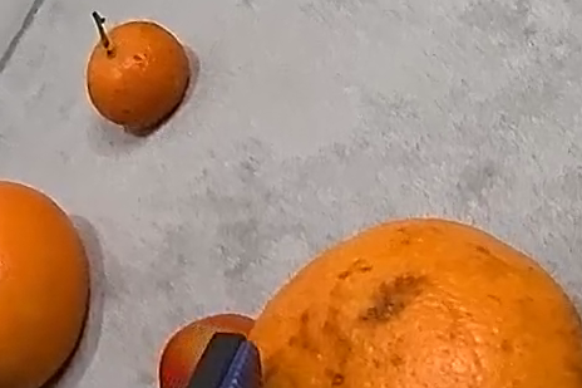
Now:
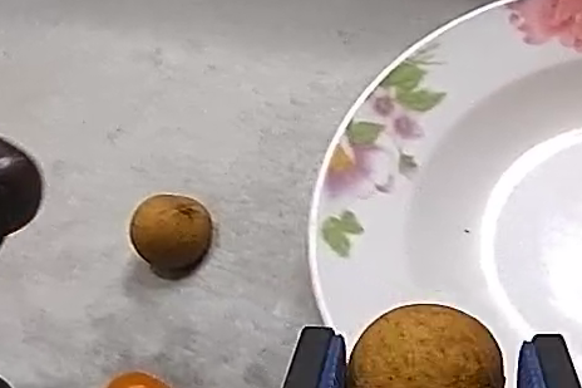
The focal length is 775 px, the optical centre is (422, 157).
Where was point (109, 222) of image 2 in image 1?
hidden
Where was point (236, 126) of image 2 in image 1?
out of view
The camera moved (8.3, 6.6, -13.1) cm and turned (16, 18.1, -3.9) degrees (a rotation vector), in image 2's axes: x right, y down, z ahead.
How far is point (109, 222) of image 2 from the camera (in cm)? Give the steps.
Same point in image 1: hidden, so can't triangulate
Depth ≈ 27.0 cm
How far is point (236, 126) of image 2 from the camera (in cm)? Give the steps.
Same point in image 1: out of view, so can't triangulate
Depth ≈ 29.3 cm
